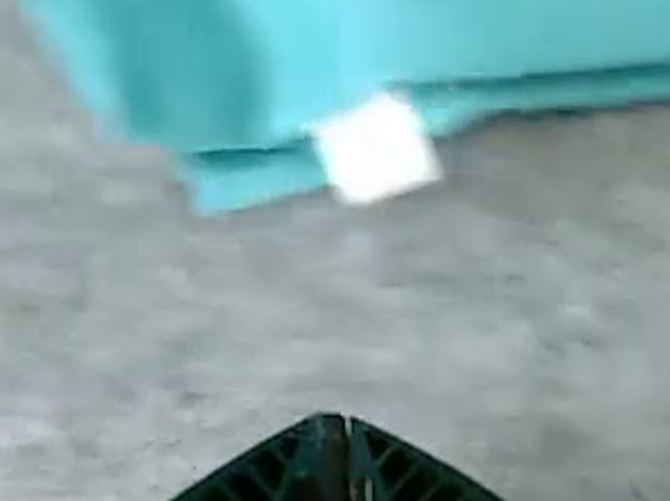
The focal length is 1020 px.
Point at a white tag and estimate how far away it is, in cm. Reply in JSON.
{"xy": [375, 150], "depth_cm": 15.4}
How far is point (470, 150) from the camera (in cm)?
16.9
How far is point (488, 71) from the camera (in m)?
0.150
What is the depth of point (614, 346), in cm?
18.2
